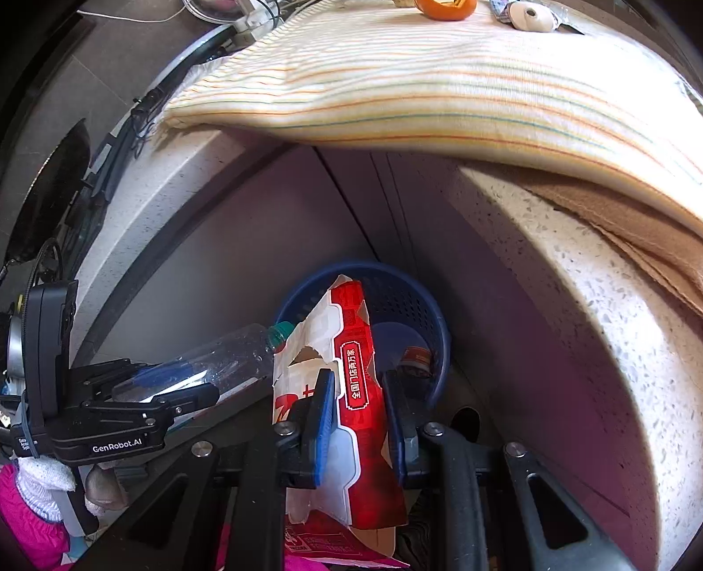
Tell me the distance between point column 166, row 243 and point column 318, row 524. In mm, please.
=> 281 mm
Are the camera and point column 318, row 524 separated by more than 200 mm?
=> No
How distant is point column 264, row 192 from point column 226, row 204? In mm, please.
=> 41 mm
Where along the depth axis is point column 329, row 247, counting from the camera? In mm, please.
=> 395 mm
